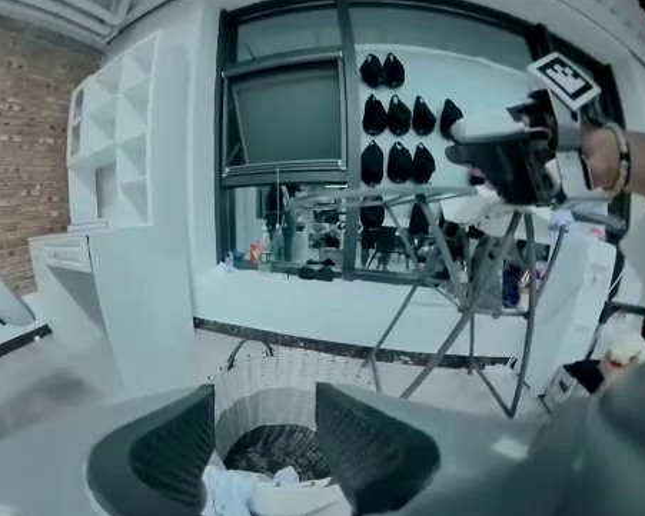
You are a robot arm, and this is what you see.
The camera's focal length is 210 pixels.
The camera depth at the spot at (202, 329) is 1.30 meters.
Seen from the camera, the spot at (202, 305) lies at a depth of 1.27 meters.
The distance from the spot at (202, 305) to the spot at (190, 260) is 0.32 meters.
The distance from the camera to the spot at (415, 368) is 1.17 meters.
